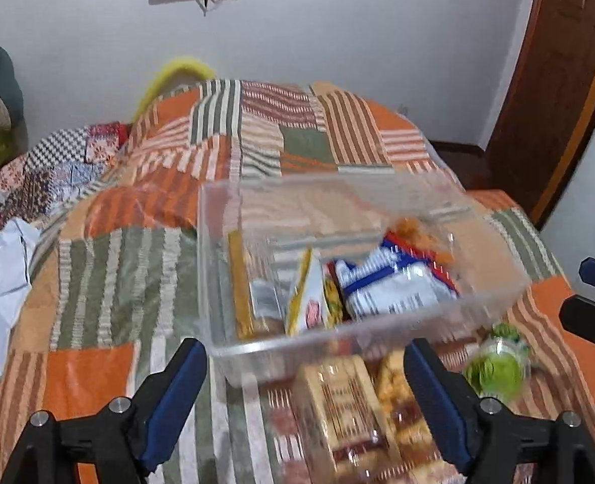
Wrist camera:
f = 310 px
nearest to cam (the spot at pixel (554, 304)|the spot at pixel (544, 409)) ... spot at pixel (544, 409)
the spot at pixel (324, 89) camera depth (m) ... 0.77
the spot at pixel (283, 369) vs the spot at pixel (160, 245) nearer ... spot at pixel (283, 369)
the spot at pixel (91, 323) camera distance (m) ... 0.23
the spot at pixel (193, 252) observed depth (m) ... 0.29
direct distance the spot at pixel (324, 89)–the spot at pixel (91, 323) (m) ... 0.77
